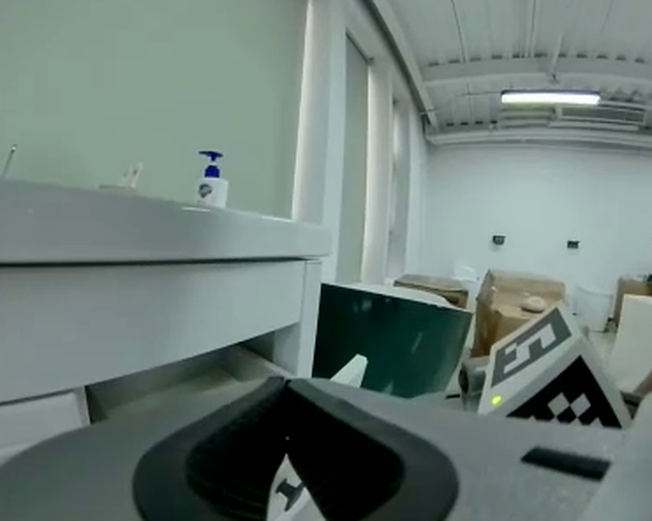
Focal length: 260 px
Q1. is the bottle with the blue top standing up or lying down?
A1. standing upright

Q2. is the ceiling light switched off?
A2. no, the ceiling light is on.

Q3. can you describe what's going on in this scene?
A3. it's a cluttered white room seen from low down, with the black gripper in front and a white counter with a drawer on the left. a white bottle with a blue pump top sits on the counter. further back there are cardboard boxes, a dark green panel and a white block with black and white marker patterns.

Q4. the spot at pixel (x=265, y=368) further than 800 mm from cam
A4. no

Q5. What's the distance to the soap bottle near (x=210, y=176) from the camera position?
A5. ~479 mm

